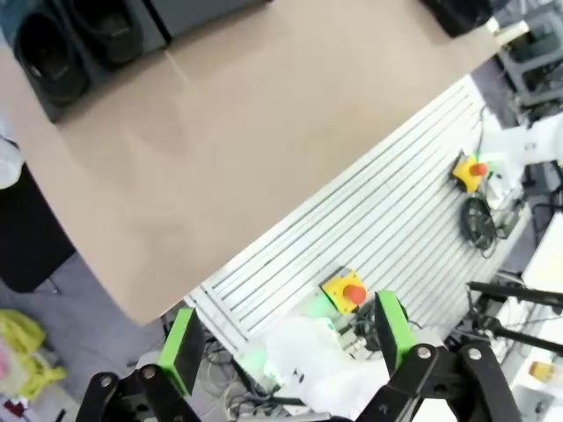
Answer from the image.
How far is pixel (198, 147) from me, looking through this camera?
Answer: Close to 490mm.
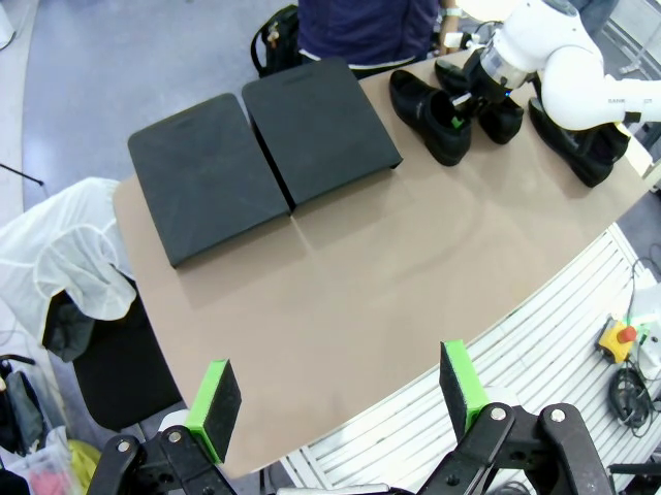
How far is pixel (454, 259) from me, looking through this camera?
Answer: Close to 653mm.
